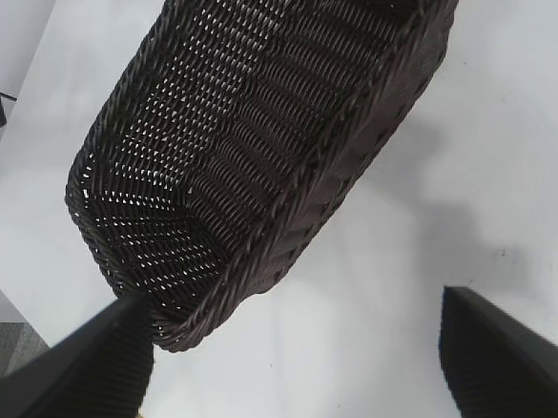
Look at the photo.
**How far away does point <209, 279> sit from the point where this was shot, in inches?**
14.9 in

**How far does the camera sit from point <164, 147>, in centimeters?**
41.4 cm

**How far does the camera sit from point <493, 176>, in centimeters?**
30.4 cm

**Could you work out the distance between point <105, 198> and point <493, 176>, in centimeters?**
28.1 cm

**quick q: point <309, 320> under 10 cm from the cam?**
no

